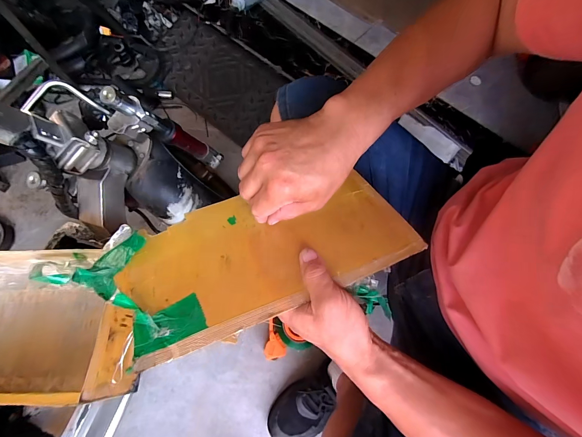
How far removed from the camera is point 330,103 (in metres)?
0.300

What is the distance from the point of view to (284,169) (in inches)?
10.78

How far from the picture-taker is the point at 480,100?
883 millimetres

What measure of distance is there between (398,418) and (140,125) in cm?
50.9

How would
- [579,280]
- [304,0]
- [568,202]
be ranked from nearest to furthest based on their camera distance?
[579,280] < [568,202] < [304,0]

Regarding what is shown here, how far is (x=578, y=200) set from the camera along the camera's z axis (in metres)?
0.225

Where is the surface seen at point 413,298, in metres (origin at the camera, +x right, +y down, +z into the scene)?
(0.182, 0.118, 0.431)

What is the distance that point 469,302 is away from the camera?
0.317 metres

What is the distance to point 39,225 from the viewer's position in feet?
2.570

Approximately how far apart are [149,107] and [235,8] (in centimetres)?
44.1

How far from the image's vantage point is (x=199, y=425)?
651 millimetres

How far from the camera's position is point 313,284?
29.4 cm

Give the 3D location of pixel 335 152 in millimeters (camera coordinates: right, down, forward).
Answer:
(43, -64, 285)

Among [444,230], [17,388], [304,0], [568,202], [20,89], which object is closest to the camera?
[568,202]

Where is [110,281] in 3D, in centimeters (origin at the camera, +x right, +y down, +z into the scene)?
(-19.4, 6.8, 31.5)

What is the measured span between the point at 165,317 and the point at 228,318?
63 mm

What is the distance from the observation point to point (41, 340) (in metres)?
0.456

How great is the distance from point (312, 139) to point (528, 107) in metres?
0.921

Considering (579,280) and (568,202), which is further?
(568,202)

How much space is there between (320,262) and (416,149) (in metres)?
0.273

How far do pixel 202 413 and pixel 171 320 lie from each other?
517mm

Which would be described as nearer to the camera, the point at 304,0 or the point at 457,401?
the point at 457,401

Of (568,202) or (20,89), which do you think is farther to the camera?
(20,89)
